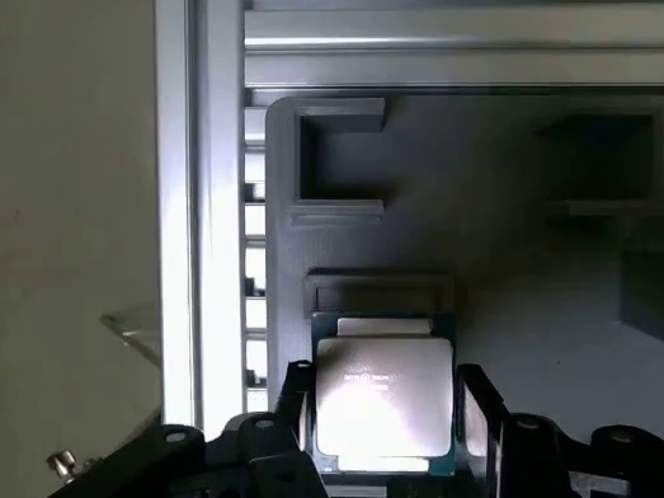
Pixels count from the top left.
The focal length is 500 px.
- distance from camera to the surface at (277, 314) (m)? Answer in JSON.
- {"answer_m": 0.207}
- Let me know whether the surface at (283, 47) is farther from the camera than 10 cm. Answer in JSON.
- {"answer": true}
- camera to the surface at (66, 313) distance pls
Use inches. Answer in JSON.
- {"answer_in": 45.0}
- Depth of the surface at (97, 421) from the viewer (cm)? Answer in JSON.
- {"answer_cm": 115.3}
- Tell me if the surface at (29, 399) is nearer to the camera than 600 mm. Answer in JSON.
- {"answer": false}
